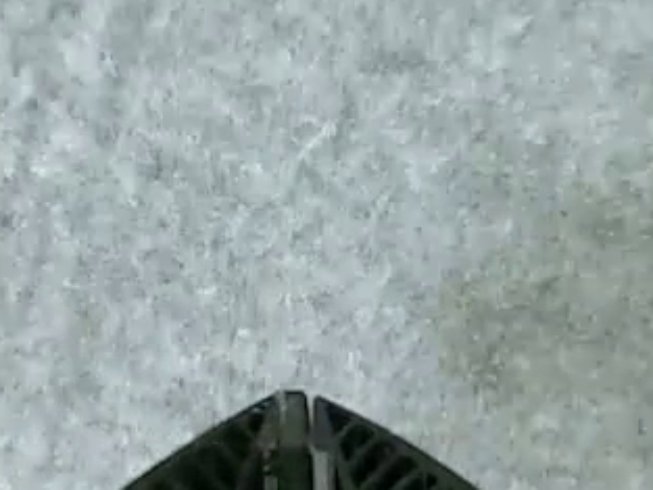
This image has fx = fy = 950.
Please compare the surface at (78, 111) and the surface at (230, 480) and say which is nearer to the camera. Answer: The surface at (230, 480)
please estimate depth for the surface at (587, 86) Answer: About 165 mm
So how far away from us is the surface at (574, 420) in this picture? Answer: About 172 mm
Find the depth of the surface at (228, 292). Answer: About 166 mm
